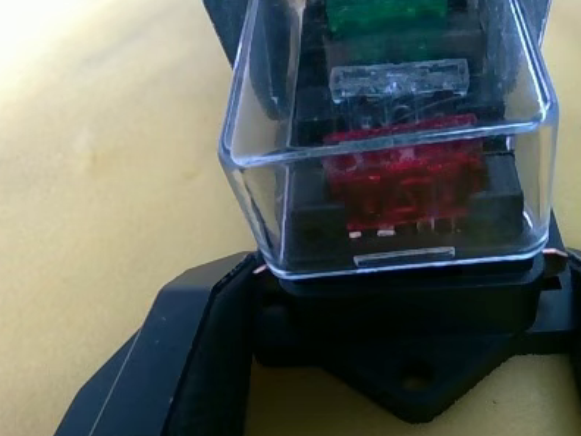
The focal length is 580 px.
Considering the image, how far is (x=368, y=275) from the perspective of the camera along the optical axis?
79 mm

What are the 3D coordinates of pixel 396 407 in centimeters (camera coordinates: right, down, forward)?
(1.6, 2.8, 8.5)

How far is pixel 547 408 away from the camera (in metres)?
0.087

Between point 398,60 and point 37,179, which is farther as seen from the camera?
point 37,179

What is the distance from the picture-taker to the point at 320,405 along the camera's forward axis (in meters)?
0.092

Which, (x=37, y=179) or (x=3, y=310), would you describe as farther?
(x=37, y=179)

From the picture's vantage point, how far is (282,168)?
7.1cm

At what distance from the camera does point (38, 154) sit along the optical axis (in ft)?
0.532

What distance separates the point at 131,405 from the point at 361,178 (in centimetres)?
3.6

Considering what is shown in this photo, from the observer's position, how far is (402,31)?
0.096m

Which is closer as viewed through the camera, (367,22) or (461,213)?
(461,213)

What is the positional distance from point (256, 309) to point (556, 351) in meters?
0.046

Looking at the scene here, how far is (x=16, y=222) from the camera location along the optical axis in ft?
0.471

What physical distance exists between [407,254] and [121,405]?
0.127 ft

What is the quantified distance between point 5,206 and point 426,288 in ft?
0.371

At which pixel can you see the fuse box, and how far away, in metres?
(404, 216), 0.074 metres

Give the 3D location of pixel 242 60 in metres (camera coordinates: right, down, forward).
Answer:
(-0.007, -0.023, 0.085)

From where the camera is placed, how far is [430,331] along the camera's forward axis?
83 millimetres
